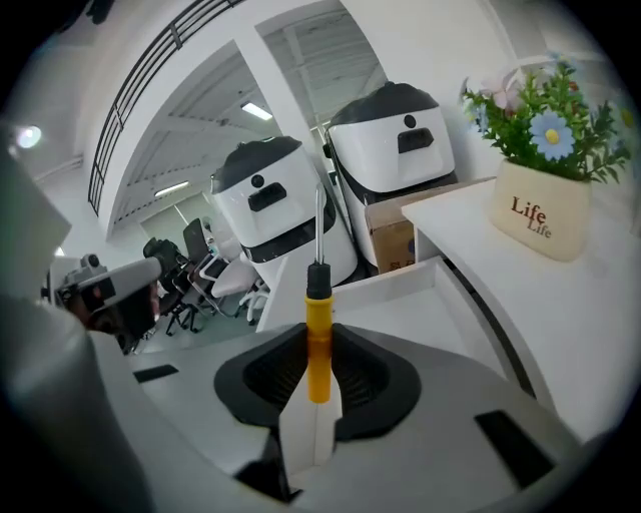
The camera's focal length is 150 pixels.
the depth at the screwdriver @ [317, 336]?
a. 53 millimetres
b. 94 millimetres
b

Which is the far one, the spot at [326, 394] or the drawer @ [411, 302]?
a. the drawer @ [411, 302]
b. the spot at [326, 394]
a

I want to know how far the spot at [369, 284] is from the camera.
a. 303 millimetres
b. 517 millimetres
c. 177 millimetres
a

The spot at [281, 225] closer than the spot at [412, 230]?
a. No
b. Yes
a

